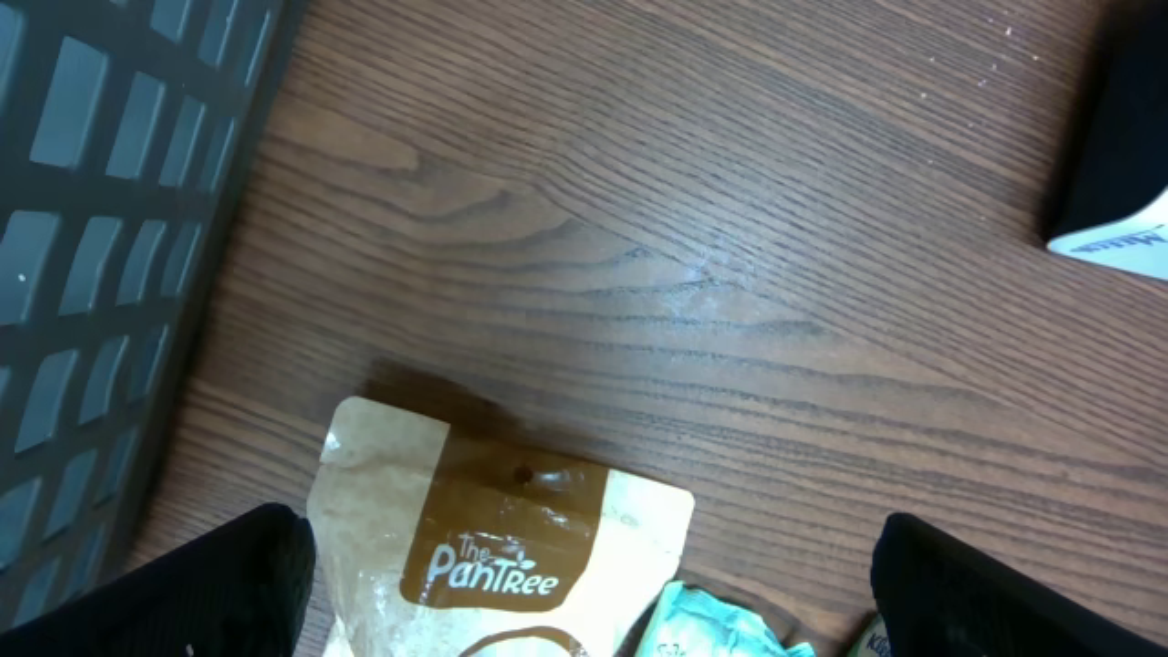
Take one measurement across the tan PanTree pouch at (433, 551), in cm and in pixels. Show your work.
Physical size ~ 14.1 cm
Endpoints: (309, 517), (643, 611)
Size in the image = sqrt((643 - 309)**2 + (611 - 517)**2) = 347 px
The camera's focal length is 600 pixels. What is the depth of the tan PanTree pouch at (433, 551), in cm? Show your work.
Distance from the camera = focal length * physical size / size in the image = 600 * 14.1 / 347 = 24.4 cm
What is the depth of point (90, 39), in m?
0.123
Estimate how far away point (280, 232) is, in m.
0.242
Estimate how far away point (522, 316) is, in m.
0.252
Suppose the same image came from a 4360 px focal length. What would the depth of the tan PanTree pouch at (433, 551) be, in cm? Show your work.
Distance from the camera = focal length * physical size / size in the image = 4360 * 14.1 / 347 = 177.2 cm
